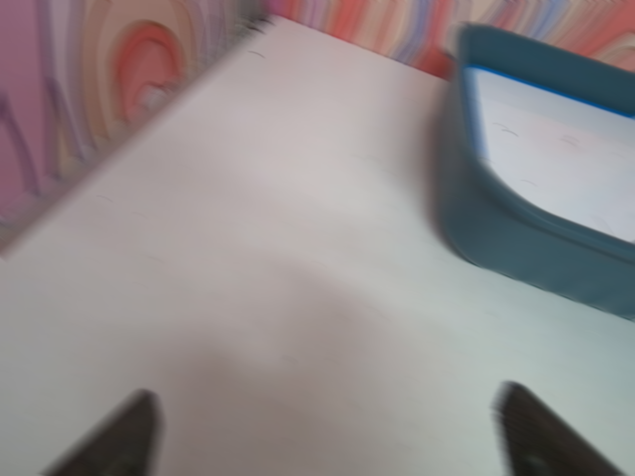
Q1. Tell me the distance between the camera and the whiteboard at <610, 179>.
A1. The depth is 263 mm.

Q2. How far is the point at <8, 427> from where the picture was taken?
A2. Its depth is about 138 mm.

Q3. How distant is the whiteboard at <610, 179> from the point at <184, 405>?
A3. About 336 mm apart.

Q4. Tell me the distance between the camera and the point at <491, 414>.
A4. The depth is 179 mm.

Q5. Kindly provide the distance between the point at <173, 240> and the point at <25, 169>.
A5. Around 115 mm, point to point.

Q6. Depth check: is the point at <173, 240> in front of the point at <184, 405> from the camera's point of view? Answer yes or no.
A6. no

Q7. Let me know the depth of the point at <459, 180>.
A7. 199 mm, roughly.

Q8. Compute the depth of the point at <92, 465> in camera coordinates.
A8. Depth: 72 mm.

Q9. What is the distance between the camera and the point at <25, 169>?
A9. The depth is 215 mm.

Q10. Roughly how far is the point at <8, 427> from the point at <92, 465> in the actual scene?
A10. Around 107 mm.

